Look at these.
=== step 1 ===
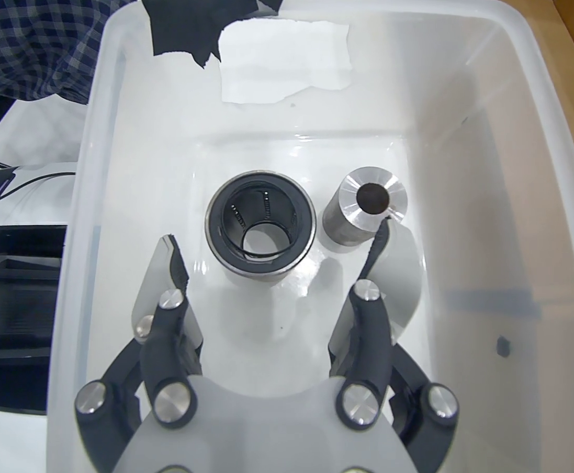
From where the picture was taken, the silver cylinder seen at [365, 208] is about 5 inches away.
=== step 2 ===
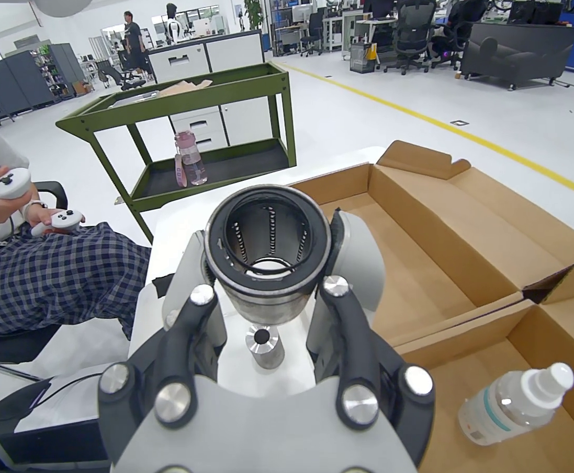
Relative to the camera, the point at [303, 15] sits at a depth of 195 inches.
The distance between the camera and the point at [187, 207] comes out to 23 inches.
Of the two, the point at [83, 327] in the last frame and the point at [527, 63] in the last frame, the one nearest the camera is the point at [83, 327] in the last frame.
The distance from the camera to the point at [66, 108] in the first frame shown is 33 inches.
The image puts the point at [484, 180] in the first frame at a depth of 5 inches.
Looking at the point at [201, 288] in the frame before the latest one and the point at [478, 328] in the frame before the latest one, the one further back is the point at [201, 288] in the frame before the latest one.
